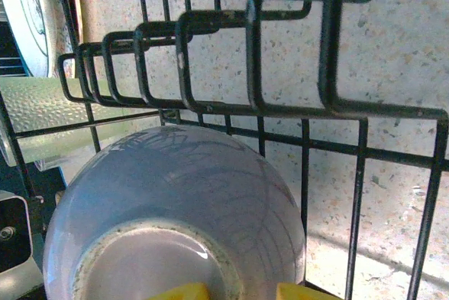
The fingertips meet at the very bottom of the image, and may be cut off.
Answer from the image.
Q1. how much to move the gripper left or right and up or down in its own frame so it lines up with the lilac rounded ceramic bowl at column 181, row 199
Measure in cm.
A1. 1.7 centimeters left and 3.0 centimeters up

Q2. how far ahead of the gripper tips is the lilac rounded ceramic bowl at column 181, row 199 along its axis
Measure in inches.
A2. 0.3 inches

